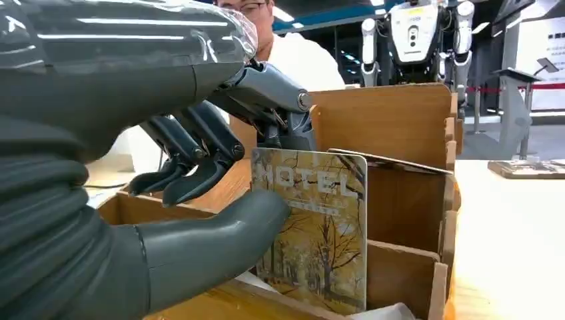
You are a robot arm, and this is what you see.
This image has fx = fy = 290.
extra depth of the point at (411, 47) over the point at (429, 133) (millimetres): 1243
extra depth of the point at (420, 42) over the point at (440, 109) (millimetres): 1233
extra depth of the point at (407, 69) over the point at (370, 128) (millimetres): 1329
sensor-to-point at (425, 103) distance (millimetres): 200
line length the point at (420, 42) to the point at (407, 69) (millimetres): 157
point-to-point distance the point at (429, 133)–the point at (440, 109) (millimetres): 18
